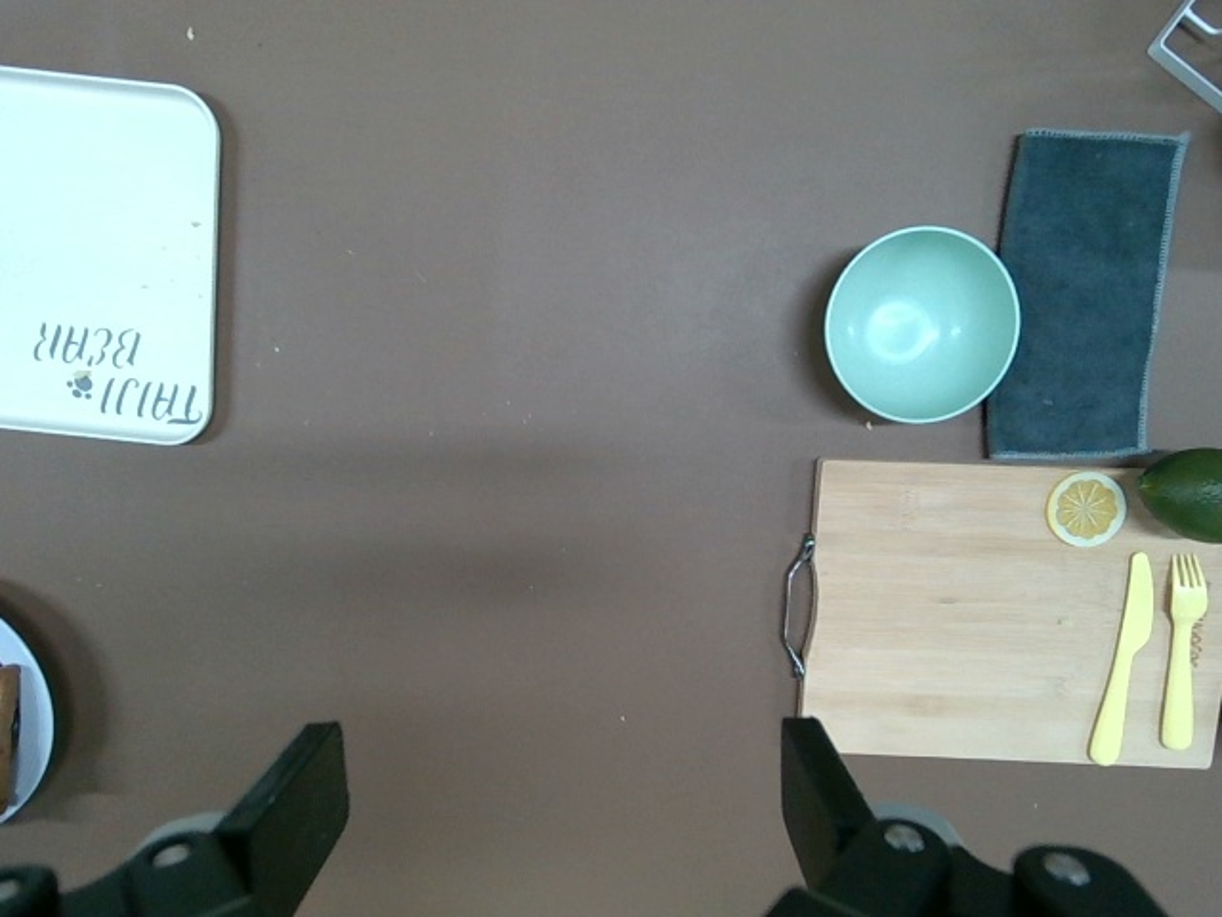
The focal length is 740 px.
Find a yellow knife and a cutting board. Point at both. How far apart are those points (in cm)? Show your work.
Yellow knife: pixel (1138, 606), depth: about 57.1 cm
Cutting board: pixel (961, 640), depth: about 57.7 cm
Gap across the image: about 13.9 cm
Depth gap = 57.7 - 57.1 = 0.6 cm
Distance = sqrt(gap across the image^2 + depth gap^2) = sqrt(13.9^2 + 0.6^2) = 13.9 cm
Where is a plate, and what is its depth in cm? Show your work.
Pixel: (107, 161)
Opposite edges: (109, 79), (109, 438)
Apparent size = 438 - 79 = 359 px
True size: about 26.8 cm
Distance from the camera = focal length * true size / apparent size = 740 * 26.8 / 359 = 55.2 cm
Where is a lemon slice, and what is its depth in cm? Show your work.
Pixel: (1089, 507)
Opposite edges: (1047, 510), (1125, 510)
Apparent size = 1125 - 1047 = 78 px
True size: about 6.0 cm
Distance from the camera = focal length * true size / apparent size = 740 * 6.0 / 78 = 56.9 cm
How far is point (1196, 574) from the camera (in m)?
0.564
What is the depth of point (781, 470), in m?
0.573
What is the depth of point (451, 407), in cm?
57.0
